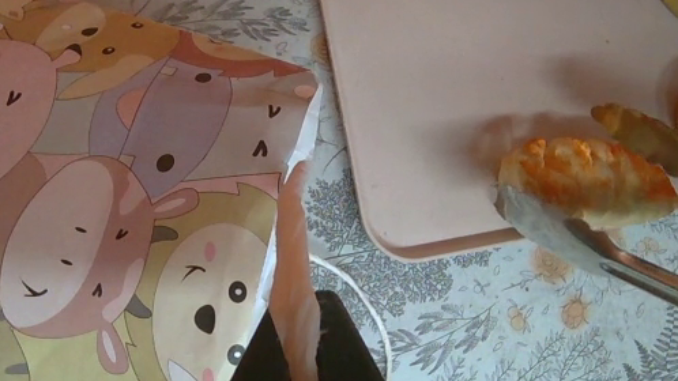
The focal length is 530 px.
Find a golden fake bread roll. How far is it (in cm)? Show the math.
Location: (607, 187)
Edges: (523, 146), (666, 214)
Span in the image = √((666 − 523)² + (214 − 146)²) = 158 px
True span ≈ 10.2 cm
Distance from the camera = focal length × true span ÷ span in the image = 530 × 10.2 ÷ 158 = 34.2 cm
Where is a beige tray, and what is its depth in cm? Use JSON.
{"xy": [489, 17], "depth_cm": 41.0}
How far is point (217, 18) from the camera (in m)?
0.371
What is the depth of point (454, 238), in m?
0.365
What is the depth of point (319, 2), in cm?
38.7
